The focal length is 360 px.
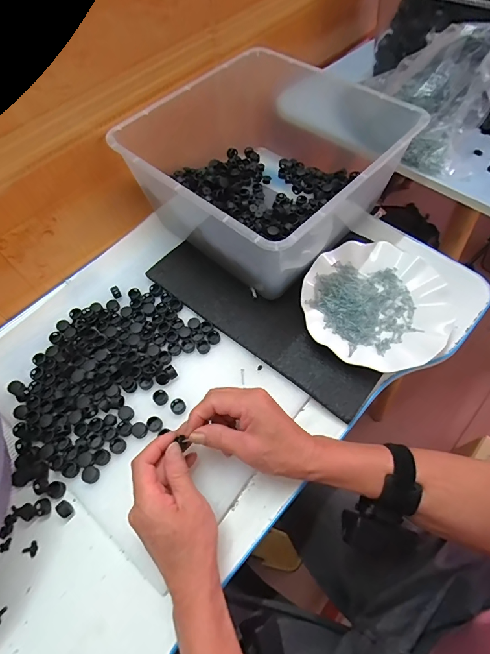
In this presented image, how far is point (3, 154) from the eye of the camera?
41.1 cm

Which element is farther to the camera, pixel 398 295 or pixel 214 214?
pixel 398 295

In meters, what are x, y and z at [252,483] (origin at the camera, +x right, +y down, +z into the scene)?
(0.008, 0.173, 0.404)

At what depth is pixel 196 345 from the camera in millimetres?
474

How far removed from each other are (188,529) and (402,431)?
104.8 cm

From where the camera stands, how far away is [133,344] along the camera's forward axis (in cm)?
47.7

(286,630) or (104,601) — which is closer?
(104,601)

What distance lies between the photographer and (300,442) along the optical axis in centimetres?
36.2

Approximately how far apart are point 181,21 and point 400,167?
35.2 centimetres

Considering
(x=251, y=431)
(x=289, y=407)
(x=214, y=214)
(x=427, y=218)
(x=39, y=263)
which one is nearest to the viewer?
(x=251, y=431)

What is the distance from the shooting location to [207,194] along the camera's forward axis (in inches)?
21.49

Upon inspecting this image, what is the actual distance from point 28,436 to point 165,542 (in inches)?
8.73

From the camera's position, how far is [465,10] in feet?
1.754

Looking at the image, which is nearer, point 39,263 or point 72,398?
point 72,398

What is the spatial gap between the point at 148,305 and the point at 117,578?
1.030 ft

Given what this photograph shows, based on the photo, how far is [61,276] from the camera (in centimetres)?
55.0

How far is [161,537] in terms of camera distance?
31.6cm

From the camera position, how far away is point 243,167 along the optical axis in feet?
2.010

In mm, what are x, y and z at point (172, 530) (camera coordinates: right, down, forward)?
(-63, 177, 317)

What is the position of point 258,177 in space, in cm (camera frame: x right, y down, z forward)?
(2.2, -24.9, 60.9)

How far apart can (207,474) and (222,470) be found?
0.018 metres

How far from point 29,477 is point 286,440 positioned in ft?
0.966

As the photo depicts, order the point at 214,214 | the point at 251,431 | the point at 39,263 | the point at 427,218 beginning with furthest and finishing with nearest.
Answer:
the point at 427,218 > the point at 39,263 > the point at 214,214 > the point at 251,431
